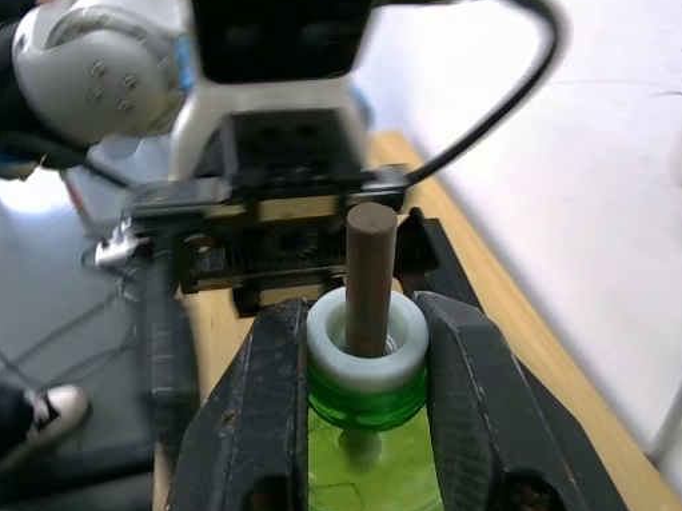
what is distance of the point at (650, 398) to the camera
Roughly 34.1 cm.
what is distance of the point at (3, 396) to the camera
Roughly 92.1 cm.
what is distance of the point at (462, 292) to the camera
Roughly 13.8 cm.
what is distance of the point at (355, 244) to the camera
Roughly 7.9 cm.
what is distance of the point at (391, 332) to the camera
Roughly 9.0 cm.
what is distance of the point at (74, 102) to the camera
Roughly 21.6 cm.
